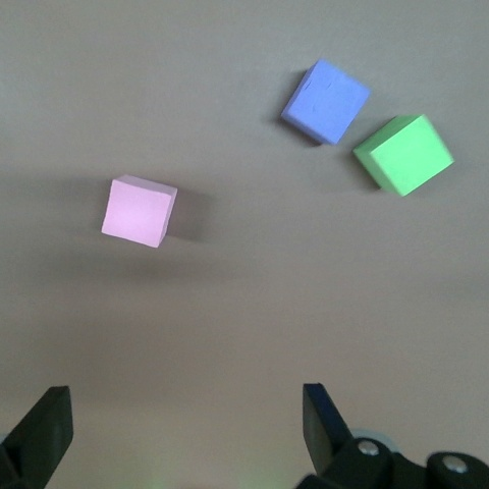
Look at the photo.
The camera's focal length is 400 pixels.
remaining fingertip advance to the purple block located at column 328, row 99 ... 0.233 meters
fingertip-to-purple block located at column 328, row 99 lateral offset ... 0.122 meters to the right
the green block located at column 405, row 153 forward distance from tips along the gripper's pointing direction ... 0.237 meters
